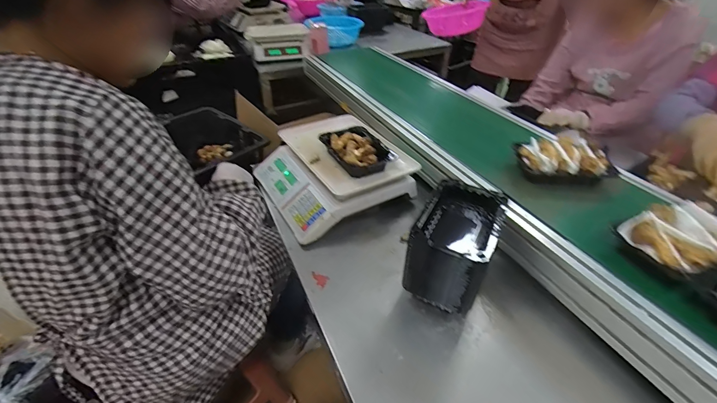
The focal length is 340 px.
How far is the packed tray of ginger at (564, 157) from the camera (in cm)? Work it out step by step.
Edge pixels: (516, 155), (608, 159)
Real size ≈ 19.8 cm
Size in pixels = sqrt((608 - 516)^2 + (159 - 155)^2) = 92 px
Depth = focal length * real size / size in pixels = 340 * 19.8 / 92 = 73.2 cm
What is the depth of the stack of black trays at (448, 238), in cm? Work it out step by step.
Edge pixels: (474, 186), (427, 303)
Real size ≈ 23.2 cm
Size in pixels = sqrt((474 - 427)^2 + (303 - 186)^2) = 126 px
Depth = focal length * real size / size in pixels = 340 * 23.2 / 126 = 62.6 cm
